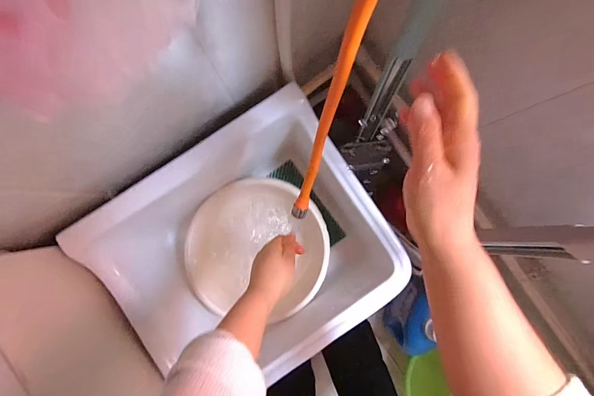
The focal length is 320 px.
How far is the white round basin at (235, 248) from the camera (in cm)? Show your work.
Edges: (183, 249), (330, 249)
Physical size ≈ 35.2 cm
Size in pixels = 330 - 183 = 147 px
Depth = focal length × physical size / size in pixels = 320 × 35.2 / 147 = 76.6 cm
